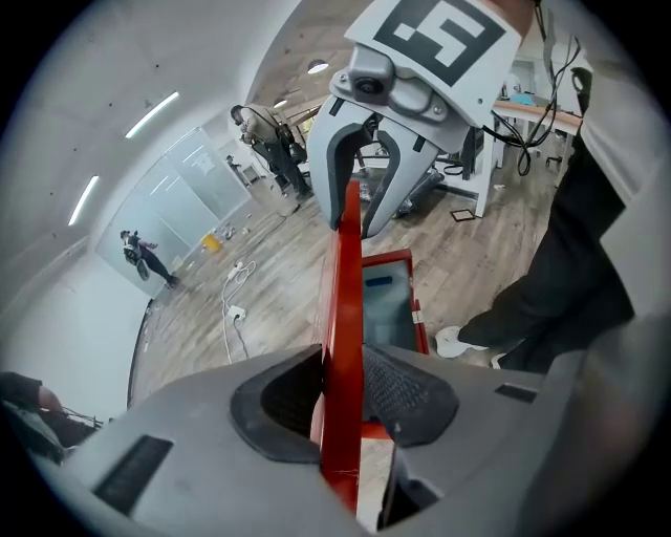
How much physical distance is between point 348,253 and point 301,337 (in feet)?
2.90

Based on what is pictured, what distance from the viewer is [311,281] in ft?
3.65

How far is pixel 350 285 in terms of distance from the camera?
0.415ft

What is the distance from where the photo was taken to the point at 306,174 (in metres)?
2.74

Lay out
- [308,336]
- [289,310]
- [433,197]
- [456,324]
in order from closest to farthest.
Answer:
[456,324] < [308,336] < [289,310] < [433,197]

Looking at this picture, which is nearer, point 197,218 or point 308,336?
point 308,336

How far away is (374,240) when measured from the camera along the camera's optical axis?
113.8cm

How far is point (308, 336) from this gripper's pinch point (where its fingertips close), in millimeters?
853

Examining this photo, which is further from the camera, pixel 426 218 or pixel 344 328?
pixel 426 218

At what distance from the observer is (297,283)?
3.794 ft

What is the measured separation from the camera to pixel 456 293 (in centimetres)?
70.7

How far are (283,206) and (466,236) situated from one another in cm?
234.1

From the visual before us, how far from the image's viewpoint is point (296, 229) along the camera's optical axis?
1.66 metres

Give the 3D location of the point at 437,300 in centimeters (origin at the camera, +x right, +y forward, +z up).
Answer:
(49.8, 72.8, -17.0)

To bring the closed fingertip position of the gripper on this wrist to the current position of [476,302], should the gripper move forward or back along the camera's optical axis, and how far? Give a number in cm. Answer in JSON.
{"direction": "forward", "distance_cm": 52.7}

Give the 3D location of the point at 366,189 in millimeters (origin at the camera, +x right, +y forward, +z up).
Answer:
(240, 1362, 720)

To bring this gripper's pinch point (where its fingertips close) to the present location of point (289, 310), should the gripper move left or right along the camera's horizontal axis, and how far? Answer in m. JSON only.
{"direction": "left", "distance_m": 0.350}

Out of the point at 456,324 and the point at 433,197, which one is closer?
the point at 456,324

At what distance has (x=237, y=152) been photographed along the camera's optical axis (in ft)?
11.93

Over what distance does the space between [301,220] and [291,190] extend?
1325 mm

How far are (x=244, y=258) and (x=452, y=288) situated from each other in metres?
2.02

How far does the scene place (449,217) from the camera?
1010mm

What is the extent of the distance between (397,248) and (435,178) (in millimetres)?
708

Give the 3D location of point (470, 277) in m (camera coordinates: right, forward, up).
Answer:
(0.706, 0.720, -0.055)

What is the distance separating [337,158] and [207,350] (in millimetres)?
1745

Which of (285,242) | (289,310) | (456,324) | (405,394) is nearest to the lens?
(405,394)

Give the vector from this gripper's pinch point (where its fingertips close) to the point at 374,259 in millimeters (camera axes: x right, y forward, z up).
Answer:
(69, 237, 71)
